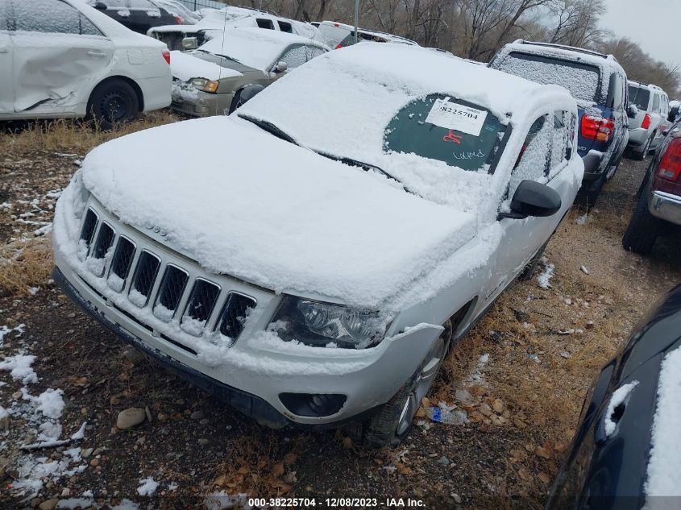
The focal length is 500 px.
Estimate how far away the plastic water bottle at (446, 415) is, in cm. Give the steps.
Endpoints: (426, 412), (467, 419)
Real size ≈ 23.8 cm
Size in pixels = √((467 − 426)² + (419 − 412)²) = 42 px
Depth = focal length × real size ÷ size in pixels = 500 × 23.8 ÷ 42 = 283.3 cm
